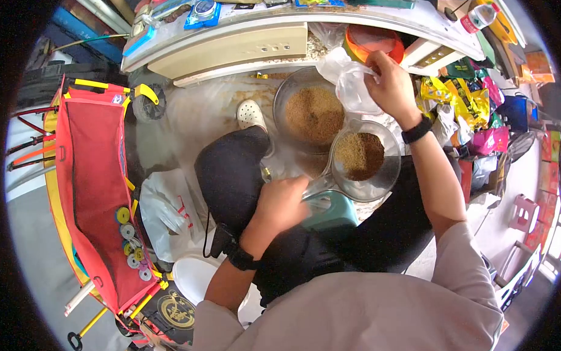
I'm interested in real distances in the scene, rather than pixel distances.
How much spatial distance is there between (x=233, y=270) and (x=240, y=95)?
717 millimetres

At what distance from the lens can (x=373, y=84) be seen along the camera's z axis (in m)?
0.254

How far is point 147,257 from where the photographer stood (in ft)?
2.189

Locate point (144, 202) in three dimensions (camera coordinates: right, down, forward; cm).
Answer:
(-62.4, 12.1, 67.7)

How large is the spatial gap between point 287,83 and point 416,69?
2.009ft

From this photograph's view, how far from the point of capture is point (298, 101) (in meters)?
0.738

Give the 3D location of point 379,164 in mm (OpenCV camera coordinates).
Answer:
(238, -26, 404)

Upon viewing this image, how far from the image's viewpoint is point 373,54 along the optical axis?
0.229m

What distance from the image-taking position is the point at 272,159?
803mm

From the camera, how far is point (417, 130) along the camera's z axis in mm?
245

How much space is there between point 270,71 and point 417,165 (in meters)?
0.698

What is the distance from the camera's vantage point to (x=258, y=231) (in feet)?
1.029

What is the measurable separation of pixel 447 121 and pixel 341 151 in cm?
66.9

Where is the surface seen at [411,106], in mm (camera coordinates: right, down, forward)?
(214, -115, 235)

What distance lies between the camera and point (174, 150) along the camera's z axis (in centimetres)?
84.0

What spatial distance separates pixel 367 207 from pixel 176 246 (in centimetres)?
92.5

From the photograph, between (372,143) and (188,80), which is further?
(188,80)

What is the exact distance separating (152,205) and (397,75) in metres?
0.939

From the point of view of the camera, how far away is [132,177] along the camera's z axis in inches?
34.79
